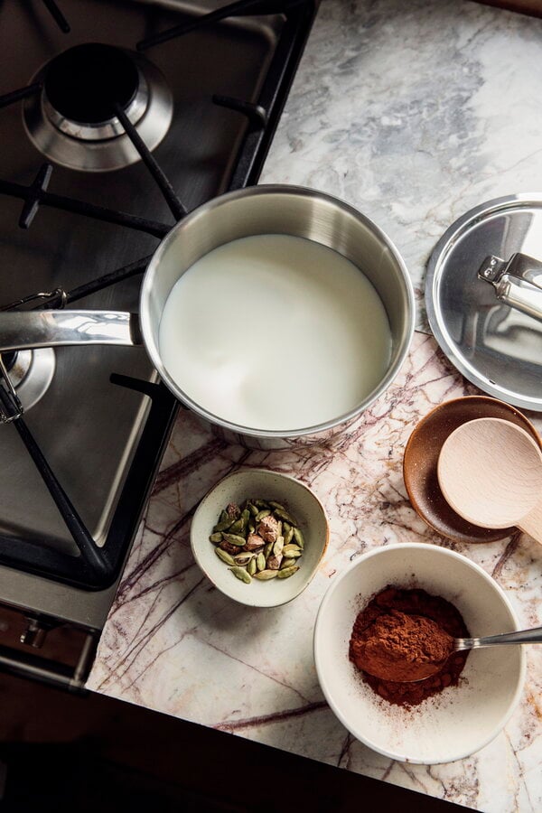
> How wide must the gripper open to fit around the white ceramic bowl @ (448, 707)? Roughly is fine. Say it as you would aloud.
fifteen centimetres
> How wide must the gripper open to fit around the spice in small bowl @ (247, 532)? Roughly is fine. Say it as you would aloud.
ten centimetres
> How wide must the gripper open to fit around the stove grate bar @ (64, 504)? Roughly is fine. Say it as you would aloud.
one centimetre
> How wide must the gripper open to fit around the cocoa powder @ (407, 644)? Roughly is fine. Say it as you would aloud.
eight centimetres
